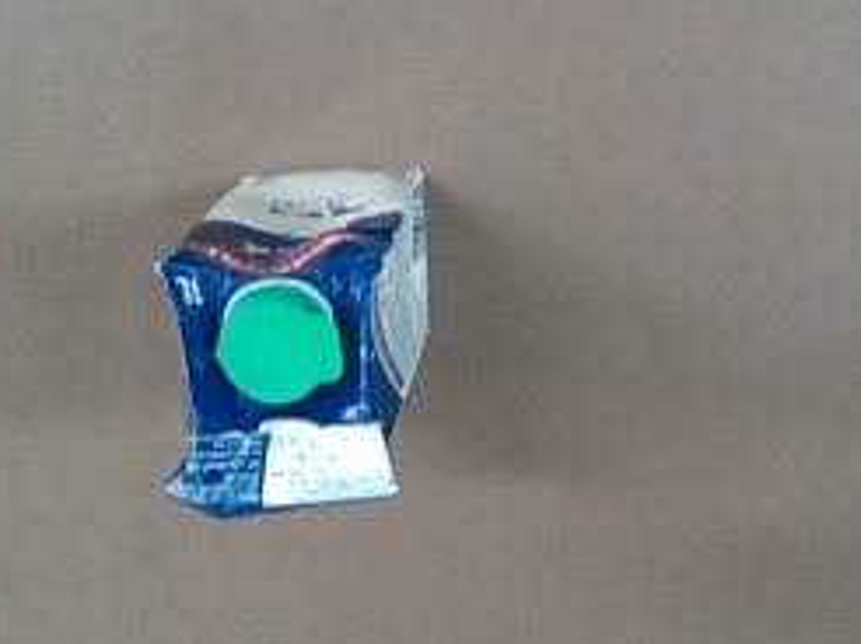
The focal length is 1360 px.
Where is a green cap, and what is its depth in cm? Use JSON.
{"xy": [274, 341], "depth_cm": 37.0}
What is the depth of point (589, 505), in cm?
58.5
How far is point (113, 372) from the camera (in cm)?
57.4
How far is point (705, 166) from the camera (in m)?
0.557
